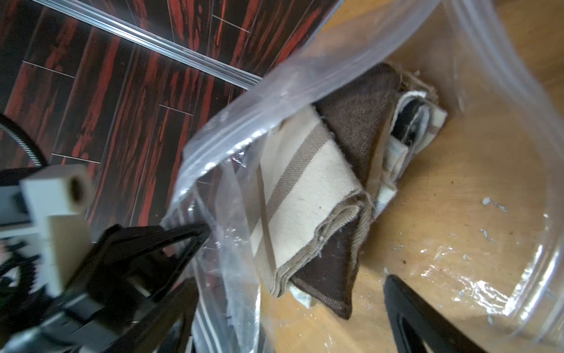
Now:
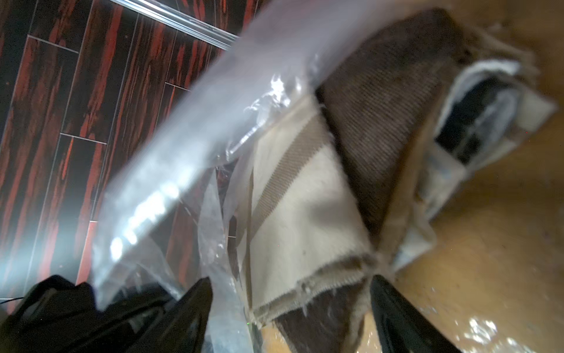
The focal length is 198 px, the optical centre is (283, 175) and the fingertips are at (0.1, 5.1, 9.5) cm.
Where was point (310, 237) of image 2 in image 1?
[323, 196]
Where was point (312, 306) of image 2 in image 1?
[326, 246]
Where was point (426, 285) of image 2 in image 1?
[396, 232]
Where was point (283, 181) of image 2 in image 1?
[298, 168]
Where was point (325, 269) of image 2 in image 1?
[337, 208]
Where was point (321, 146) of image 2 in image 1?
[326, 141]
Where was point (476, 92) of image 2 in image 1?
[408, 107]
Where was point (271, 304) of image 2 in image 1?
[292, 260]
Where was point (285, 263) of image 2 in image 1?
[302, 225]
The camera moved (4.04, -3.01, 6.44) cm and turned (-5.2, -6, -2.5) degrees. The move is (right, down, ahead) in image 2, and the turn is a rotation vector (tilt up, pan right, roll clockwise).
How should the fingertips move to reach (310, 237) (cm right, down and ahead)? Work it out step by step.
Same point in image 1: (323, 196)
Lens distortion: small
Without the rotation = (323, 196) rotated by (5.2, 6, 2.5) degrees = (344, 180)
Disparity in y = 180 - 237 = -57 px
Pixels from centre = 180 - 175 = 5 px
Depth = (focal length * move down - pixels from centre * move ahead) / disparity = (198 * (-3.01) - 5 * 6.44) / (-57) = (-595.98 - 32.2) / (-57) = -628.18 / (-57) = 11.0 cm
Right of the camera ~ 1.5 cm
Down from the camera ~ 3.2 cm
From the fingertips = (right, down, depth) - fingertips = (1.5, 3.2, 11.0) - (0.1, 5.1, 9.5) = (1.4, -1.9, 1.5) cm
Would the fingertips close on that exact spot? no
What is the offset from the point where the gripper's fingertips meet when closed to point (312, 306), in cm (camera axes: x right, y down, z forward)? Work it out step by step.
Same point in image 1: (326, 246)
Lens distortion: small
Without the rotation = (326, 246) rotated by (5.2, 6, 2.5) degrees = (344, 230)
Disparity in y = 230 - 306 = -76 px
Pixels from centre = 230 - 175 = 55 px
Depth = (focal length * move down - pixels from centre * move ahead) / disparity = (198 * (-3.01) - 55 * 6.44) / (-76) = (-595.98 - 354.2) / (-76) = -950.18 / (-76) = 12.5 cm
Right of the camera ~ 1.9 cm
Down from the camera ~ 7.7 cm
From the fingertips = (right, down, depth) - fingertips = (1.9, 7.7, 12.5) - (0.1, 5.1, 9.5) = (1.8, 2.6, 3.0) cm
Would the fingertips close on that exact spot? no
